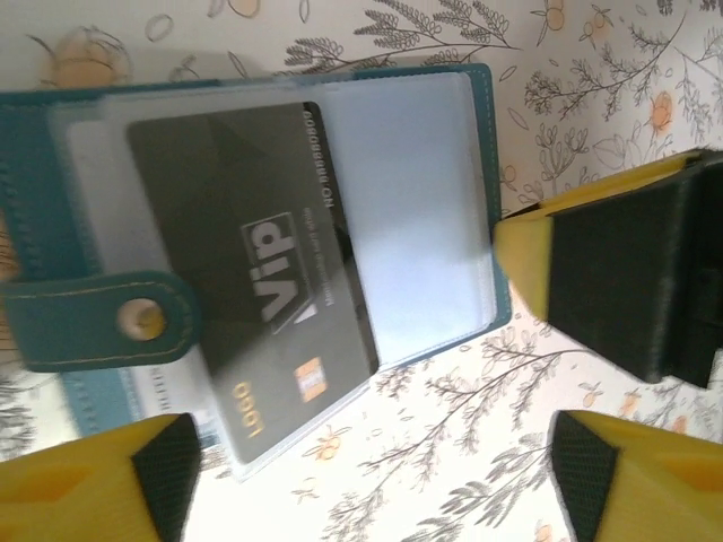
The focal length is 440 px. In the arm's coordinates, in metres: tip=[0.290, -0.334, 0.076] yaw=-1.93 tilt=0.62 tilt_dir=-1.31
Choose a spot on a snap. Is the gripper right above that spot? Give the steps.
Snap: pixel (142, 320)
Spot straight below the gripper: (309, 382)
Offset right in the image ~ -0.041 m
Offset up in the image ~ 0.024 m
Image right, in the arm's axes = (cos(yaw), sin(yaw)) = (cos(-1.93), sin(-1.93)) = (-0.352, -0.936)
Image up, in the arm's axes = (-sin(yaw), cos(yaw)) = (0.936, -0.352)
Move = offset right * image right + offset up * image up = -0.041 * (-0.352, -0.936) + 0.024 * (0.936, -0.352) = (0.037, 0.030) m
New position = tip + move = (0.290, -0.334) + (0.037, 0.030) = (0.327, -0.304) m
Length of the move = sqrt(0.037**2 + 0.030**2) = 0.048 m
Lined up (within 0.02 m)? 0.048 >= 0.02, so no
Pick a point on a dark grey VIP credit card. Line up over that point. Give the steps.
Dark grey VIP credit card: pixel (261, 306)
Spot straight below the gripper: (309, 382)
Offset right in the image ~ -0.013 m
Offset up in the image ~ 0.023 m
Image right, in the arm's axes = (cos(yaw), sin(yaw)) = (cos(-1.93), sin(-1.93)) = (-0.352, -0.936)
Image up, in the arm's axes = (-sin(yaw), cos(yaw)) = (0.936, -0.352)
Move = offset right * image right + offset up * image up = -0.013 * (-0.352, -0.936) + 0.023 * (0.936, -0.352) = (0.026, 0.004) m
New position = tip + move = (0.290, -0.334) + (0.026, 0.004) = (0.316, -0.330) m
Length of the move = sqrt(0.026**2 + 0.004**2) = 0.026 m
Lined up before the move (within 0.02 m)? 0.026 >= 0.02, so no
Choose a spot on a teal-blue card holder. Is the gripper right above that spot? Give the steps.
Teal-blue card holder: pixel (33, 193)
Spot straight below the gripper: (309, 382)
Offset right in the image ~ -0.061 m
Offset up in the image ~ 0.053 m
Image right, in the arm's axes = (cos(yaw), sin(yaw)) = (cos(-1.93), sin(-1.93)) = (-0.352, -0.936)
Image up, in the arm's axes = (-sin(yaw), cos(yaw)) = (0.936, -0.352)
Move = offset right * image right + offset up * image up = -0.061 * (-0.352, -0.936) + 0.053 * (0.936, -0.352) = (0.071, 0.038) m
New position = tip + move = (0.290, -0.334) + (0.071, 0.038) = (0.361, -0.296) m
Length of the move = sqrt(0.071**2 + 0.038**2) = 0.081 m
Lined up (within 0.02 m)? 0.081 >= 0.02, so no
